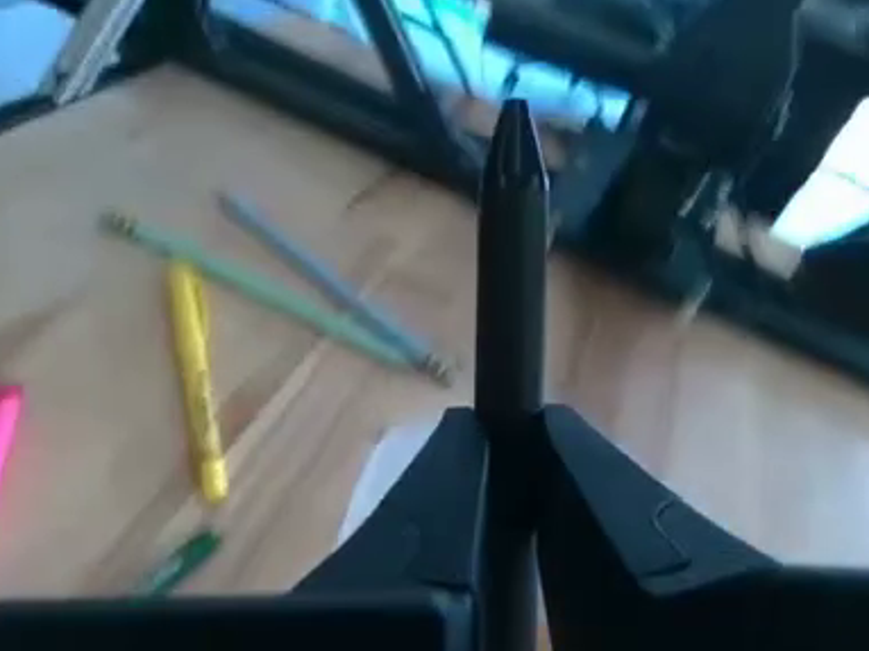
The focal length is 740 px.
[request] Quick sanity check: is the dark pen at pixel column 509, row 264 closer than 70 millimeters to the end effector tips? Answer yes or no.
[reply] yes
